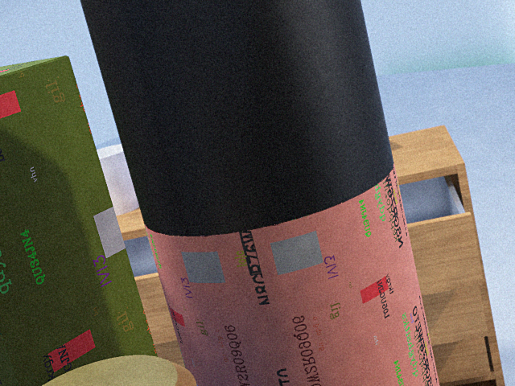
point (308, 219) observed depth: 0.262 meters
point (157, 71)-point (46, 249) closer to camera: Point (157, 71)
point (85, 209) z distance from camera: 0.373 meters
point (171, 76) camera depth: 0.253 meters
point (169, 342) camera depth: 1.302 meters
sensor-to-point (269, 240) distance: 0.263 meters
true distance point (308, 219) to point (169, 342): 1.071 meters
